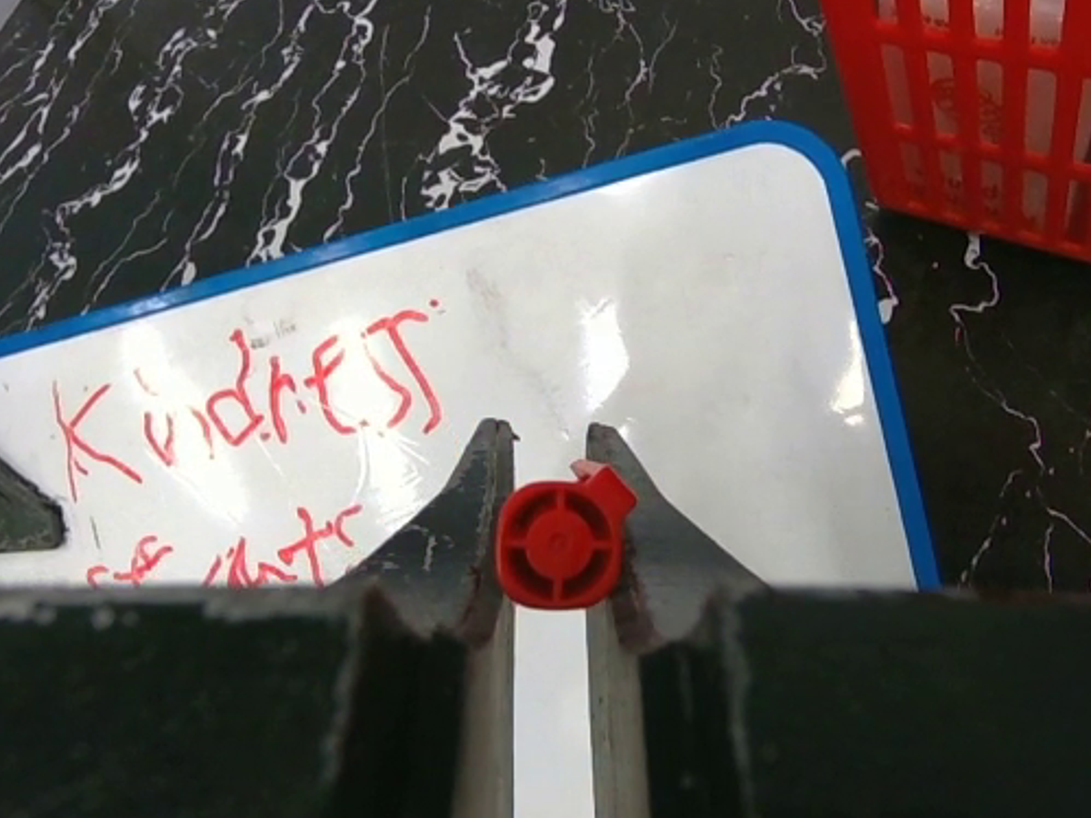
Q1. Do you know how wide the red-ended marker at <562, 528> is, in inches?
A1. About 0.5 inches.

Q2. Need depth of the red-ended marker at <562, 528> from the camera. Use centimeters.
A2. The depth is 9.2 centimeters.

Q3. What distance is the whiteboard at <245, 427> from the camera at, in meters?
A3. Its depth is about 0.254 meters.

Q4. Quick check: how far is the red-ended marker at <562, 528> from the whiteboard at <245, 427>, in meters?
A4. About 0.188 meters.

